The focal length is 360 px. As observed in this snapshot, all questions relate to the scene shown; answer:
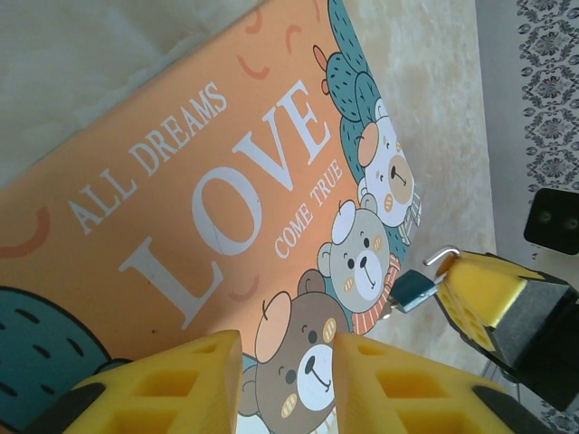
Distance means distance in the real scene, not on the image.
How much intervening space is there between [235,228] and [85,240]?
0.126 ft

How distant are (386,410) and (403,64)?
339 millimetres

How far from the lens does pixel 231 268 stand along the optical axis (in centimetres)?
9.8

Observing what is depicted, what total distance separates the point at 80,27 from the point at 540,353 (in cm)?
29.8

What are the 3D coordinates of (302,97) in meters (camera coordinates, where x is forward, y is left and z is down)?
(0.120, -0.006, -0.041)

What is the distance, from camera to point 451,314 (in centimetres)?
23.8

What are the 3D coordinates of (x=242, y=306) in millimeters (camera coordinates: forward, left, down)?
(101, 12, 24)

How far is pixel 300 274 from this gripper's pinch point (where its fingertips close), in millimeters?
30

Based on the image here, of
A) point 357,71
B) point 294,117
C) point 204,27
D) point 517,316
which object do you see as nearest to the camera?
point 294,117

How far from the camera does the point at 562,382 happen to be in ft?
0.666

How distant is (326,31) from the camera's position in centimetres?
13.0

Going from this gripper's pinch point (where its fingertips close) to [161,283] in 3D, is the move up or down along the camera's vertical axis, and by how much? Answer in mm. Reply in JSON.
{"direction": "up", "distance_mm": 19}

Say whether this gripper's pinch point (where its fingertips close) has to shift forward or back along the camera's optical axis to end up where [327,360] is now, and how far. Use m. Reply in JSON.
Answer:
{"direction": "forward", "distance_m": 0.037}

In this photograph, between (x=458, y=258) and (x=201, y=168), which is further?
(x=458, y=258)

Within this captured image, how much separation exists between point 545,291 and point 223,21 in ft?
0.768

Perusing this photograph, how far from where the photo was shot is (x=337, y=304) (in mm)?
134

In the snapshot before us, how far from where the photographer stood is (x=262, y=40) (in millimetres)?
107

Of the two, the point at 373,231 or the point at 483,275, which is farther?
the point at 483,275

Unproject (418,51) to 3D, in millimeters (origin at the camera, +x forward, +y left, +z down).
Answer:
(355, -136, -169)

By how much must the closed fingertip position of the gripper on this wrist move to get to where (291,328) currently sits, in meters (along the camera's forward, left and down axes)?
(0.022, -0.002, 0.001)

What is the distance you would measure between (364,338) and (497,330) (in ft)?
0.510

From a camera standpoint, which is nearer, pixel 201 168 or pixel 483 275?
pixel 201 168

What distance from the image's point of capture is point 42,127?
12.9 centimetres

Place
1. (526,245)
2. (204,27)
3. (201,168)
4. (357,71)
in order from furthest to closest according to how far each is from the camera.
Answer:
(526,245) > (204,27) > (357,71) > (201,168)

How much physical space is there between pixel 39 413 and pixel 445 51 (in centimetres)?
47.4

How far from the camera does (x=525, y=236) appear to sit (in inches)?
10.18

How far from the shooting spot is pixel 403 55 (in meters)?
0.331
